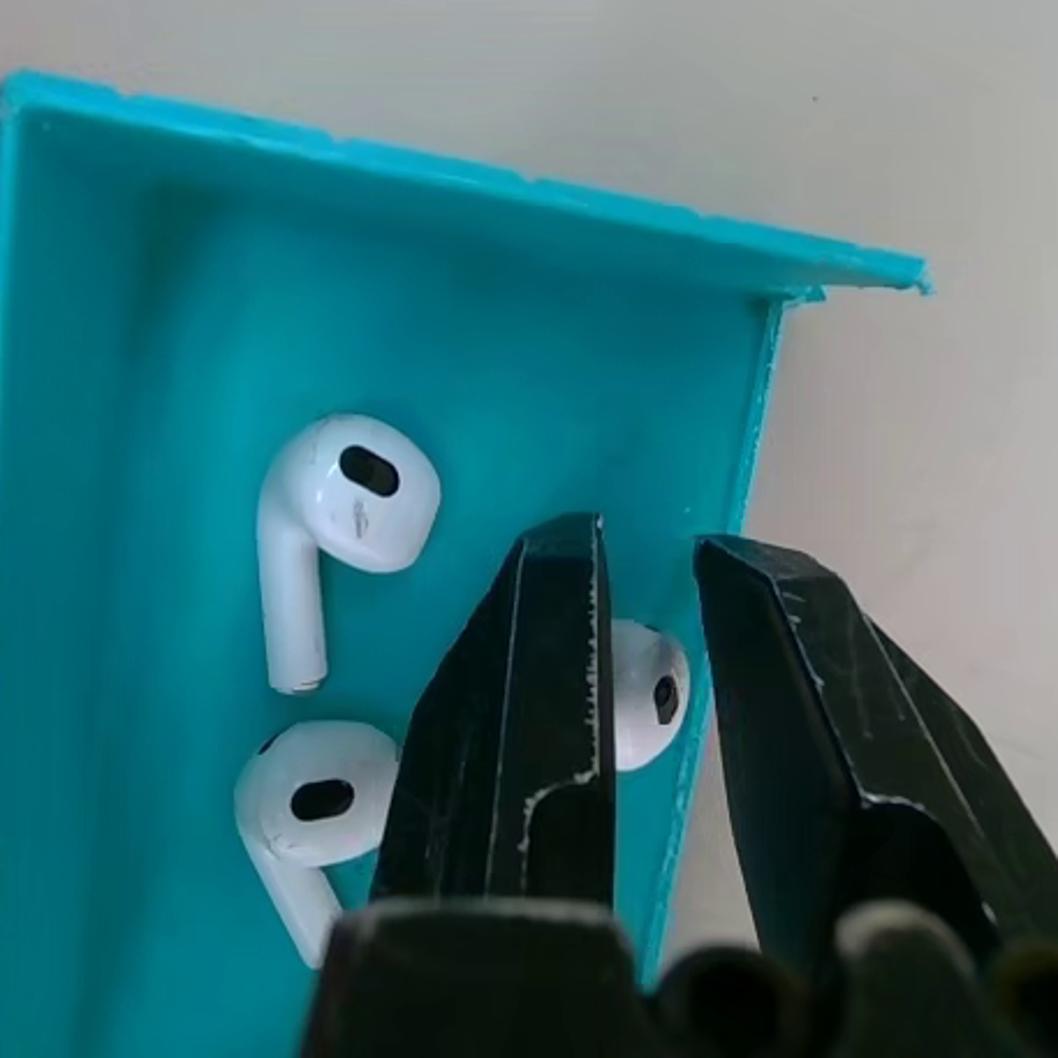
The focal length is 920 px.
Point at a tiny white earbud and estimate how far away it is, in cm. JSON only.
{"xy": [651, 670], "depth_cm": 10.1}
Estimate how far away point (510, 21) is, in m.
0.096
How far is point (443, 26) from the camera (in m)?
0.095
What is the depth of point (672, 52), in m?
0.100
